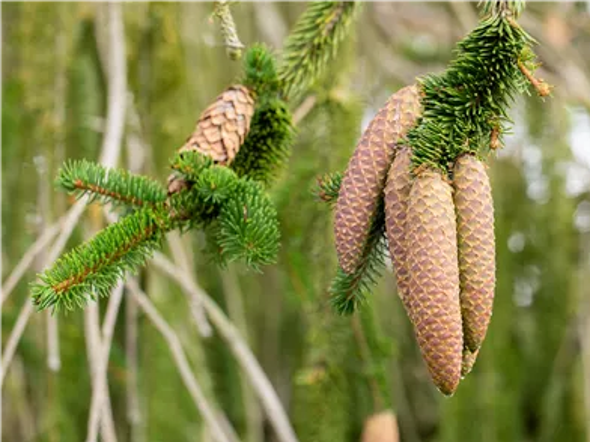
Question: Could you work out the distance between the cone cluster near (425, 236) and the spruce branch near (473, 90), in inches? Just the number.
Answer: 3.8

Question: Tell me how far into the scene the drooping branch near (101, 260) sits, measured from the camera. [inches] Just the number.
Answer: 27.6

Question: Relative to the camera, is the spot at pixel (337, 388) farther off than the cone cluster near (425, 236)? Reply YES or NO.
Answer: YES

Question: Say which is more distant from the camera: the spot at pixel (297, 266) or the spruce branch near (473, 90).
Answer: spot at pixel (297, 266)

